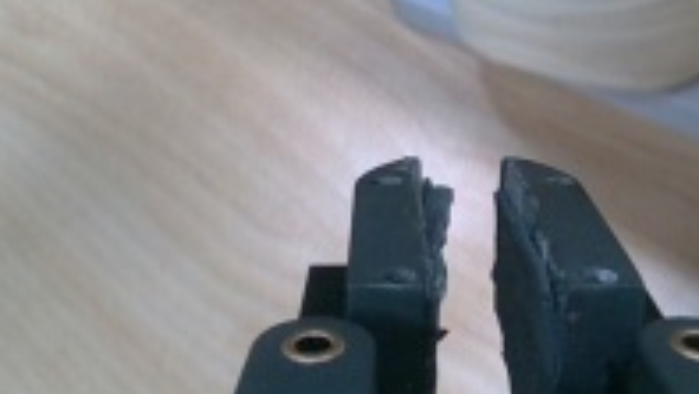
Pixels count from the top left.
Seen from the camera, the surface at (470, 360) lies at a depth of 7.5 inches.
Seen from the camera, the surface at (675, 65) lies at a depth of 7.2 inches.
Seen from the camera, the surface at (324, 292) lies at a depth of 3.6 inches.
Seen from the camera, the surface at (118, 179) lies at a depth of 10.2 inches.
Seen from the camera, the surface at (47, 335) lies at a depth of 9.3 inches.
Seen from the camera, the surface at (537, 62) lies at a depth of 7.5 inches.
